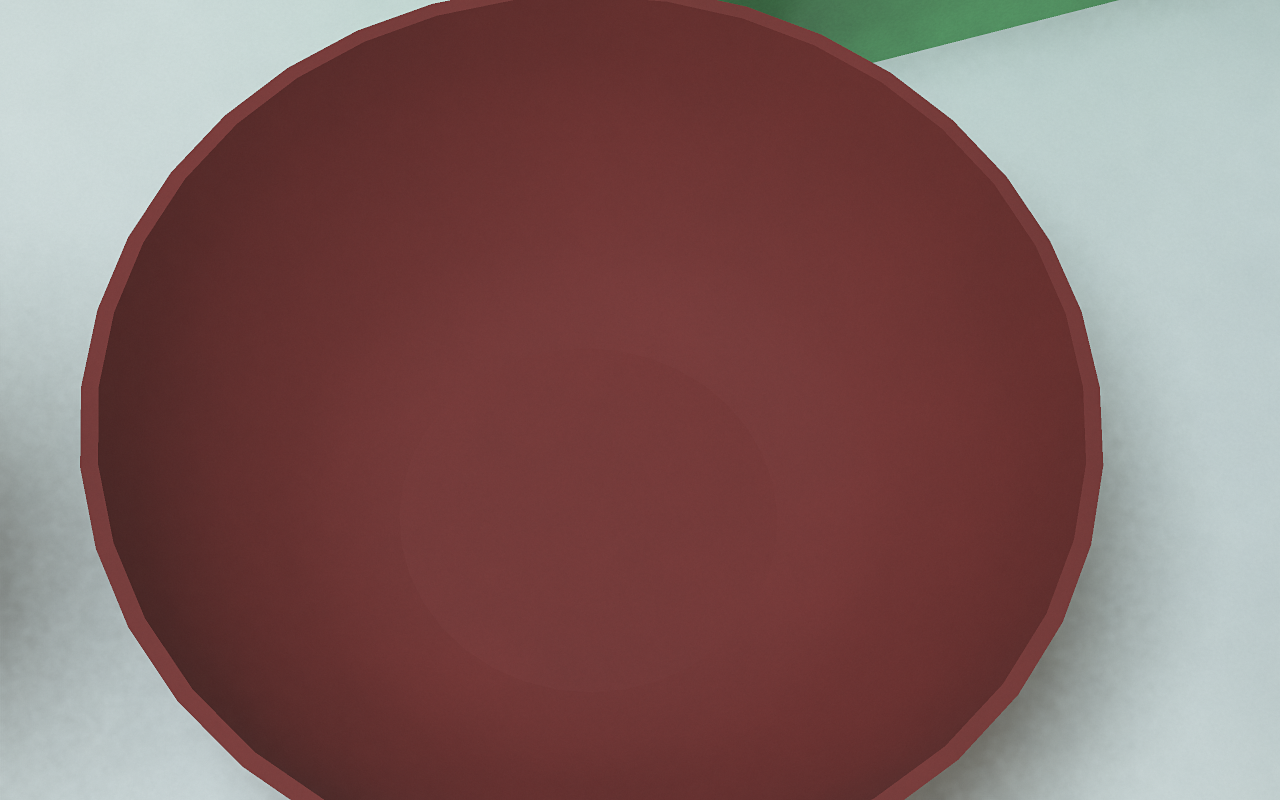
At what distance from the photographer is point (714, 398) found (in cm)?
43.1

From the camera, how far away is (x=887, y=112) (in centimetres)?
40.7

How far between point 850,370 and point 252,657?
131mm

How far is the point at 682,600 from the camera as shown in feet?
1.345

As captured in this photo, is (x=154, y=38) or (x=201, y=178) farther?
(x=154, y=38)

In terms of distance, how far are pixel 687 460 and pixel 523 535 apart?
0.036m

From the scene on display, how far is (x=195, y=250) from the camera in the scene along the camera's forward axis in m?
0.394

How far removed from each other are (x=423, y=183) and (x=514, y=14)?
0.127ft

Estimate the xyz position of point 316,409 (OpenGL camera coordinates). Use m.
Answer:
(-0.063, -0.002, -0.416)

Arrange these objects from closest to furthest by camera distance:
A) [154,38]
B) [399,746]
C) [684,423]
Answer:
[399,746] < [684,423] < [154,38]

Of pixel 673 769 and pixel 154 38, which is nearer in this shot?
pixel 673 769

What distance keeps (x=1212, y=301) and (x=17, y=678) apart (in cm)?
25.5

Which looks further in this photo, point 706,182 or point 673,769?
point 706,182

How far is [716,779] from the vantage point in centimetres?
37.9

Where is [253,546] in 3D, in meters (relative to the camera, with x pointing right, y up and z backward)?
(-0.072, -0.027, -0.394)

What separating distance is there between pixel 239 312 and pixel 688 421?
9.1 centimetres

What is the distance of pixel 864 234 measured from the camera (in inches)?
16.55

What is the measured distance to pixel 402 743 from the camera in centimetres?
38.0

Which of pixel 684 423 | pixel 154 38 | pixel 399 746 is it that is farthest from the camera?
pixel 154 38

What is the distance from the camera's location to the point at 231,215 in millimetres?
400

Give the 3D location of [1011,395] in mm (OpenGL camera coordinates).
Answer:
(69, 1, -395)

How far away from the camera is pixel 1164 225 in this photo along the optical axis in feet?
1.511

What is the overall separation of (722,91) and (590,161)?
0.031 metres
